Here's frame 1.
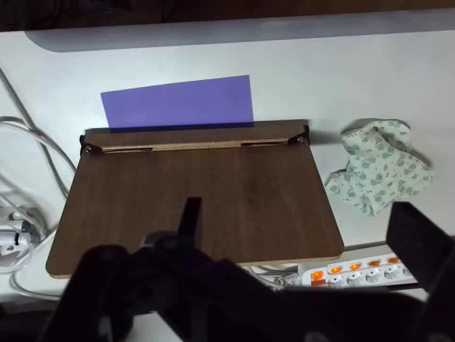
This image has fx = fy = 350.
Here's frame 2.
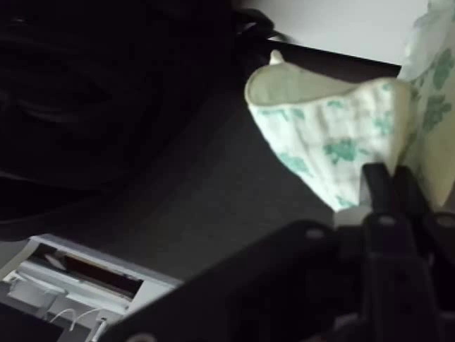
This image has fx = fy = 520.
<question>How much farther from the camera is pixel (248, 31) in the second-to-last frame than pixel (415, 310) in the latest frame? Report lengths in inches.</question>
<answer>19.4 inches.</answer>
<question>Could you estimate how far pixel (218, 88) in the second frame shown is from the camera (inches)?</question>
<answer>31.1 inches.</answer>
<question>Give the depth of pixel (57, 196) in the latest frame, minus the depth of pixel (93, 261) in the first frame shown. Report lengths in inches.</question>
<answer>19.6 inches.</answer>
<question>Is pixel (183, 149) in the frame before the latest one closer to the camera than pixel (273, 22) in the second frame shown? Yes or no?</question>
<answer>Yes.</answer>
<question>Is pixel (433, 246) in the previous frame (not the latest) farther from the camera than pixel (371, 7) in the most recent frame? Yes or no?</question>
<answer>No.</answer>
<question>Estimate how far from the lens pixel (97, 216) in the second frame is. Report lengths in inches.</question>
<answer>27.7 inches.</answer>
